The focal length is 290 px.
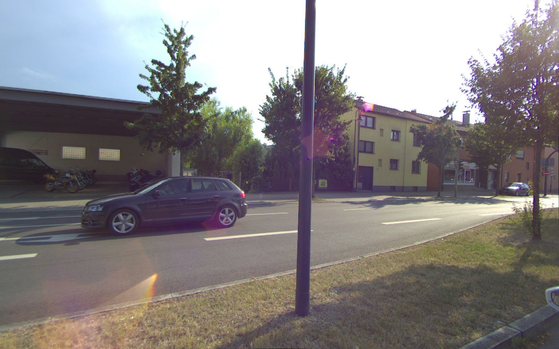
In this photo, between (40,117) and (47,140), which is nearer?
(40,117)

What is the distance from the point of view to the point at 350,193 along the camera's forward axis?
71.8 feet

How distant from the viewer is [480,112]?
6.97 meters

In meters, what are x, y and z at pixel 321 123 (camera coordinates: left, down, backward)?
(-2.74, -3.48, -19.47)

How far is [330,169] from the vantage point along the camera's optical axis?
24.9m

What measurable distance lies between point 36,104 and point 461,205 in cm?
2522

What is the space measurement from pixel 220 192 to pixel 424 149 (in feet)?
72.5

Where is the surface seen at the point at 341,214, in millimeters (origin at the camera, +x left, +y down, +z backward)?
(-2288, 1380, -10897)

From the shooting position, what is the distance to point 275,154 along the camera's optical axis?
88.1 ft

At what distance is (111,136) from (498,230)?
35.5m

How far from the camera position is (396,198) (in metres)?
19.6

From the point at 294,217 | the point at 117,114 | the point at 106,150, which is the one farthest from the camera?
the point at 106,150

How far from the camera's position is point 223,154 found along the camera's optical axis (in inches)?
1107

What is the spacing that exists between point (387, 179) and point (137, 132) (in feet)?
73.7

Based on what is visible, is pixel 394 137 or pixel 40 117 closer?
pixel 40 117

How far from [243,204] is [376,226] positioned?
12.9 ft

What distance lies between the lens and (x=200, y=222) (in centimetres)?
842

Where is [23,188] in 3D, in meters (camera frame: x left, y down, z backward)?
(15.66, 0.69, -17.41)

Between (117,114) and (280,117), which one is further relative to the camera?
(117,114)

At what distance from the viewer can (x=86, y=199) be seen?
1326cm

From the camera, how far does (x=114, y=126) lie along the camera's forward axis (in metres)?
26.1

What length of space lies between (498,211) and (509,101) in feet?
28.3

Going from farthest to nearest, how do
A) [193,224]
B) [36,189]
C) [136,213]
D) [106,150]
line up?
[106,150], [36,189], [193,224], [136,213]
